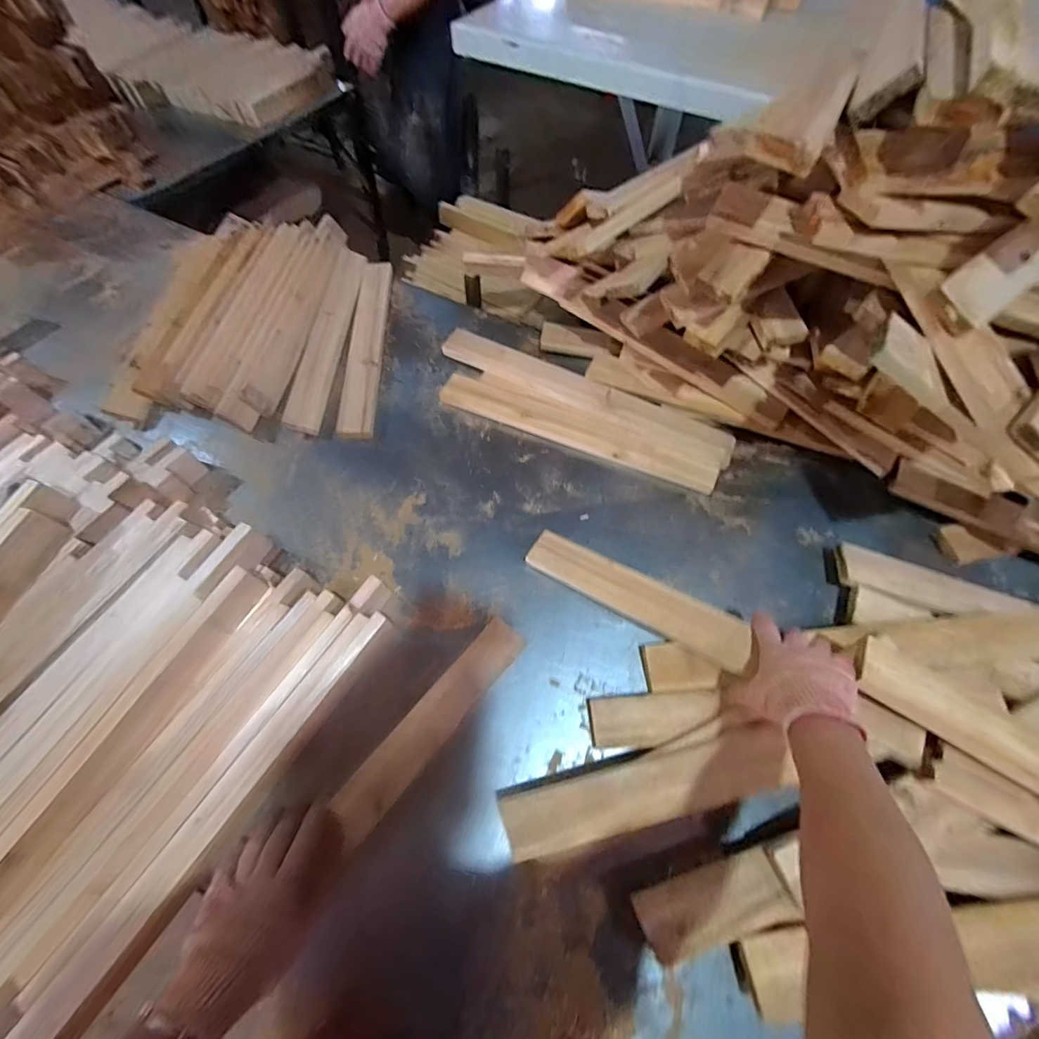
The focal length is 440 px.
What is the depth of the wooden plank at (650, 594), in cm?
61.3
